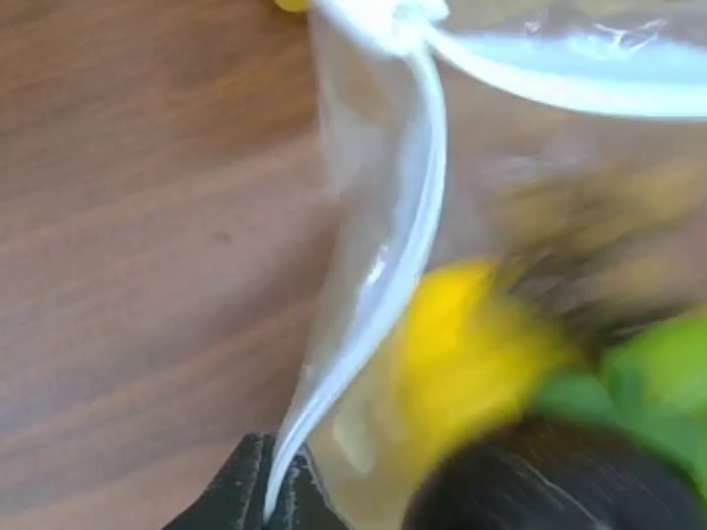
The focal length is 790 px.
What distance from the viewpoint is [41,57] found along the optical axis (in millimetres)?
373

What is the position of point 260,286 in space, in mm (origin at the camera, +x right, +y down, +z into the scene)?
(-44, 10, 370)

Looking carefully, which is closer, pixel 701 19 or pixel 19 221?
pixel 19 221

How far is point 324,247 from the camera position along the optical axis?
379 mm

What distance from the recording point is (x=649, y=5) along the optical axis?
431mm

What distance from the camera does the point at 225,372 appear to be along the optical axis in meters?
0.360

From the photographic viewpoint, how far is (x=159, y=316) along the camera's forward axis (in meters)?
0.360

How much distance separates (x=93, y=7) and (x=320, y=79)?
4.54 inches

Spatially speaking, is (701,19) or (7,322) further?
(701,19)

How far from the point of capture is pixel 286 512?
0.103 m

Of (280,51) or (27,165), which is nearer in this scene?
(27,165)

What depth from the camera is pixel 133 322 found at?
35.7 centimetres

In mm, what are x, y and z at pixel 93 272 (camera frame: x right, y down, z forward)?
(-120, 3, 358)

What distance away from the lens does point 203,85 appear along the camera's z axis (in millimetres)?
384

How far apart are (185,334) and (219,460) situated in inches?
2.38

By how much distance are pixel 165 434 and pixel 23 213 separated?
0.122 metres

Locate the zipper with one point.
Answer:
(424, 207)

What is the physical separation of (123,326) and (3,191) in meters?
0.084
